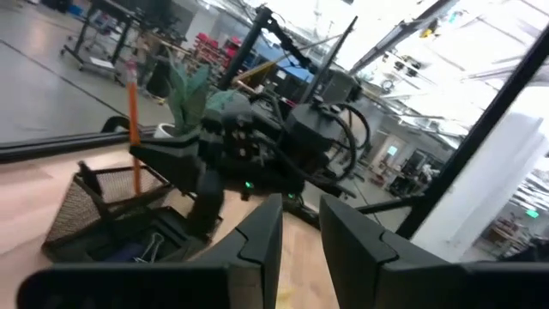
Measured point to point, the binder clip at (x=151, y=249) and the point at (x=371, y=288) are 1.2 feet apart.
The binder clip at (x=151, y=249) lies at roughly 1.2 feet from the camera.
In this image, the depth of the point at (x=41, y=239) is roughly 1.0 feet.
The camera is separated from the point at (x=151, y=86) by 13.0 feet.
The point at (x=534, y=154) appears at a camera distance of 10.4 feet.
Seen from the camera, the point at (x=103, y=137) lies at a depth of 1.9 feet.
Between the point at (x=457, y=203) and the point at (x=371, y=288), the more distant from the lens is the point at (x=457, y=203).
